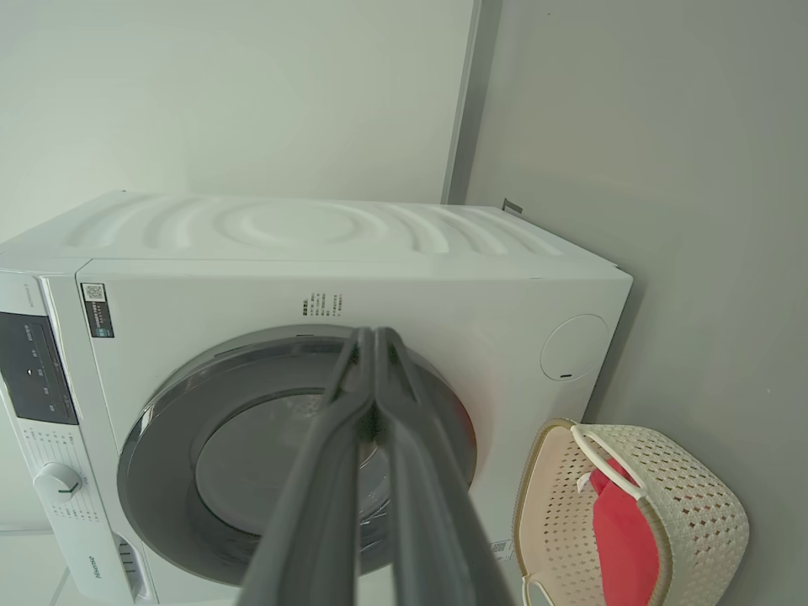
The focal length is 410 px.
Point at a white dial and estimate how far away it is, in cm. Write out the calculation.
Position in the image: (58, 481)
Endpoints: (40, 469), (72, 496)
Size in pixels = sqrt((72 - 40)**2 + (496 - 469)**2) = 42 px
Physical size ~ 4.3 cm
Depth = focal length * physical size / size in pixels = 410 * 4.3 / 42 = 42.0 cm
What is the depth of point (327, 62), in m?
0.82
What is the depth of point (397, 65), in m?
0.85
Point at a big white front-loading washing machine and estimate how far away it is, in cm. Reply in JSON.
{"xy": [170, 305], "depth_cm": 35.8}
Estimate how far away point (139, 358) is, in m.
0.37
